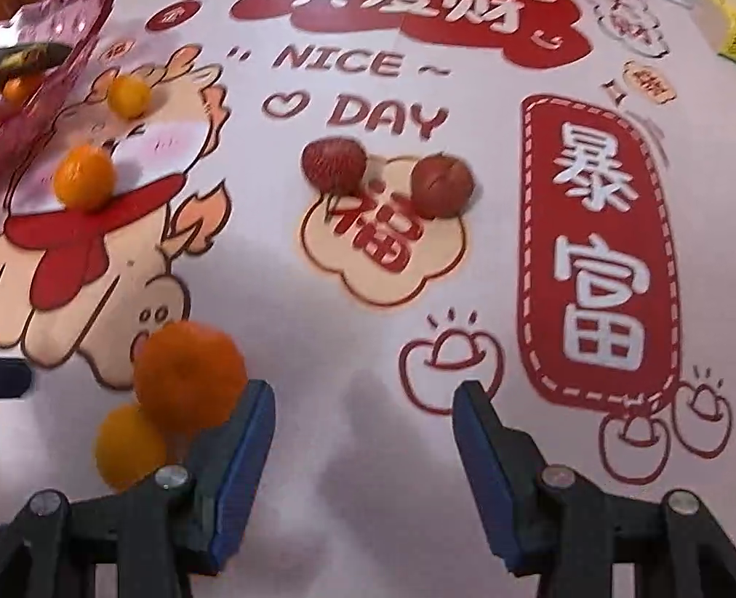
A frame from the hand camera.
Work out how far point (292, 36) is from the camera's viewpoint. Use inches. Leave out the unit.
11.8
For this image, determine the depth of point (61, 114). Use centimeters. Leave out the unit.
27.8
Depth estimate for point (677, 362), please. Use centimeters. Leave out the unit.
17.8
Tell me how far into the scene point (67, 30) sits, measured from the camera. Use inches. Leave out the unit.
11.0
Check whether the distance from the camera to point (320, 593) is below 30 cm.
Yes
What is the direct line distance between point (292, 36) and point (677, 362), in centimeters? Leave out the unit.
33.9
